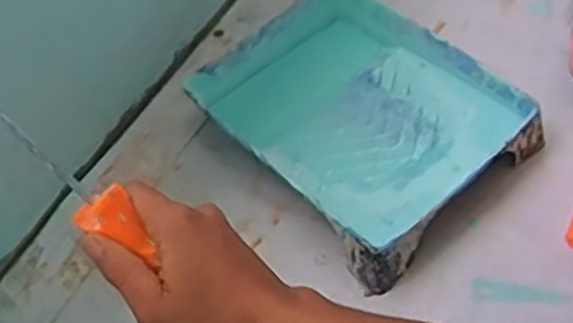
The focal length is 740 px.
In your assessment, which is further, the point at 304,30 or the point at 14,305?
the point at 304,30

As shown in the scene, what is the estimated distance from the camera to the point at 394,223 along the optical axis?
0.769 m

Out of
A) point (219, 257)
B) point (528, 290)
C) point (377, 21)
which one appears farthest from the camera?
point (377, 21)

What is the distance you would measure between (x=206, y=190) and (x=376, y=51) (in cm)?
27.7

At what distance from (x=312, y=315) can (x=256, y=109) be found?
0.488 meters

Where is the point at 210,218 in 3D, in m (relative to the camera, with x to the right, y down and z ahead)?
(-0.045, 0.033, 0.447)

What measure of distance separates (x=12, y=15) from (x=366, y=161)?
0.399 meters

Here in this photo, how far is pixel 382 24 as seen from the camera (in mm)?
926

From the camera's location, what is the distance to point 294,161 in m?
0.840

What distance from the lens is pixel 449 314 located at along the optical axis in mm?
740

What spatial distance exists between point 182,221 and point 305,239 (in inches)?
14.96

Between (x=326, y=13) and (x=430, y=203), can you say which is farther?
(x=326, y=13)

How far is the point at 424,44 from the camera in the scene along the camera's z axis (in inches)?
35.07

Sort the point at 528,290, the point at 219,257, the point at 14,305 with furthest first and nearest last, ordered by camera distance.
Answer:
1. the point at 14,305
2. the point at 528,290
3. the point at 219,257

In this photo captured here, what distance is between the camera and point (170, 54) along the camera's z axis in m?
0.973

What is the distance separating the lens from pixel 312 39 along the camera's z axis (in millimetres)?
952

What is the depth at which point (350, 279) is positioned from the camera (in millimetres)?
771

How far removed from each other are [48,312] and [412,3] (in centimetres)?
60.5

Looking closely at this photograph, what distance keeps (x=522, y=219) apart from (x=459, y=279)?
0.119 meters

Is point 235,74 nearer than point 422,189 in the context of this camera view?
No

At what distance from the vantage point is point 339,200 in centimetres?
79.0

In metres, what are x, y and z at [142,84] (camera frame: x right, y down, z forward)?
(-0.178, -0.096, 0.932)

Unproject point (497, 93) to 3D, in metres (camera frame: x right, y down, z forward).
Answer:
(0.242, -0.078, 0.833)
